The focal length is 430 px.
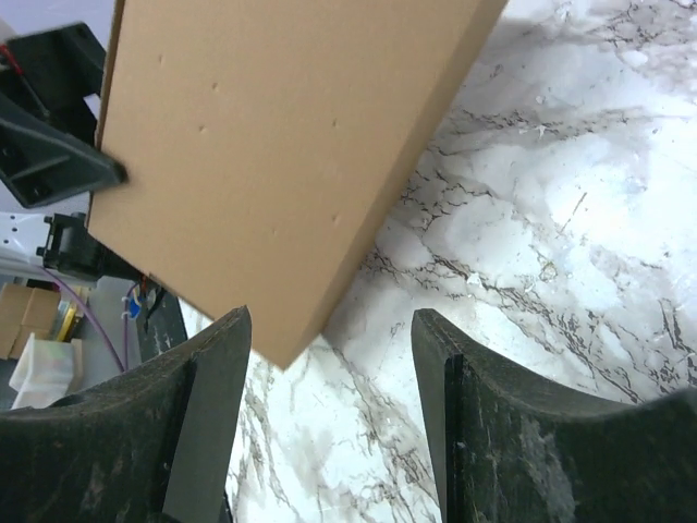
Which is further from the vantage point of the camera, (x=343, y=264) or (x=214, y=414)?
(x=343, y=264)

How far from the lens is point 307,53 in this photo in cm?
21.1

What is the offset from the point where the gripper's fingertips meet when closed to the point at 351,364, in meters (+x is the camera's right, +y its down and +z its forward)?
(0.007, 0.055, 0.162)

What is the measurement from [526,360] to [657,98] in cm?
13.9

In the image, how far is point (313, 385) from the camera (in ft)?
1.105

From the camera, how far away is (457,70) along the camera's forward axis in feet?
0.666

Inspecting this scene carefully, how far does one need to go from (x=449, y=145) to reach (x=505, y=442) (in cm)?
24.7

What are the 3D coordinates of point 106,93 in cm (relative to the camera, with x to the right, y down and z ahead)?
(-15.3, -10.6, 26.5)

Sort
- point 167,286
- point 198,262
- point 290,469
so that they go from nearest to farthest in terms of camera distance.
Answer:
point 198,262 → point 167,286 → point 290,469

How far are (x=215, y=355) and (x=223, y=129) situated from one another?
0.172m

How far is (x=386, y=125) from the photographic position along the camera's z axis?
20.8cm

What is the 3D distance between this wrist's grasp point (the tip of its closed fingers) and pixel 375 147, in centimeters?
10.2

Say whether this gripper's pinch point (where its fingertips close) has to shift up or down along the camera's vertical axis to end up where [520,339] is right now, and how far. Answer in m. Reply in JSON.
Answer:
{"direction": "down", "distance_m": 0.021}

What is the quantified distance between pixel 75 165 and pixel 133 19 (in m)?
0.102

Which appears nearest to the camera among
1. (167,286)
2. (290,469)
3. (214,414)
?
(214,414)

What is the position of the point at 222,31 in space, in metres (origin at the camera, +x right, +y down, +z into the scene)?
(-0.067, -0.121, 0.222)

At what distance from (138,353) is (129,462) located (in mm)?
668

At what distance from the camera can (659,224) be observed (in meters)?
0.187

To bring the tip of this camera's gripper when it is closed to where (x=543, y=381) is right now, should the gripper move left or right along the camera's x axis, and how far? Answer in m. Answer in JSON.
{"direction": "right", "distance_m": 0.045}

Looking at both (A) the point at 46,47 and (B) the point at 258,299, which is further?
(A) the point at 46,47

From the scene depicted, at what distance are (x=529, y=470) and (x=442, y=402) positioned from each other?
51 millimetres

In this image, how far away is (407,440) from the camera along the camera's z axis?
0.856ft

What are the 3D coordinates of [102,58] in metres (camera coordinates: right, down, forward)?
(-0.189, -0.156, 0.323)

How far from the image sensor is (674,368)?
173 mm

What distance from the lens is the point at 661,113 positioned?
0.641 ft

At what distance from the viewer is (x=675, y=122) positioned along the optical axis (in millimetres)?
190

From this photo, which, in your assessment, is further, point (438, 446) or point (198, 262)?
point (198, 262)
